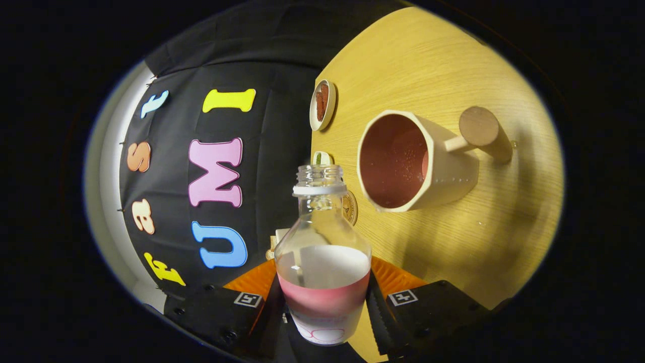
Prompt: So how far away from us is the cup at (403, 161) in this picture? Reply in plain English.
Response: Estimated at 18.1 centimeters.

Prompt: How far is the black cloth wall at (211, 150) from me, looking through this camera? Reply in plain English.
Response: I'd estimate 60.4 centimeters.

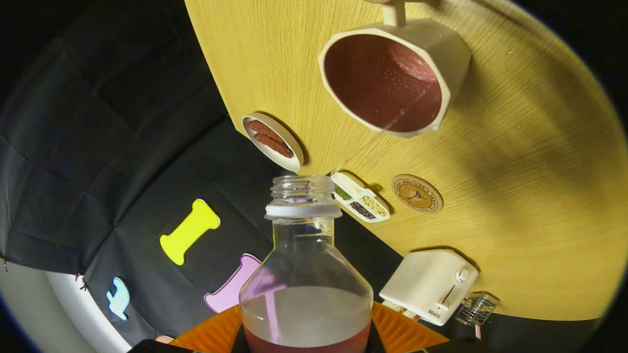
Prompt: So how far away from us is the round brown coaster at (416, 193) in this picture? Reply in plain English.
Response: Estimated at 37.9 centimeters.

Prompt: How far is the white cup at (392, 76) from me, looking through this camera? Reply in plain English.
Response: I'd estimate 18.4 centimeters.

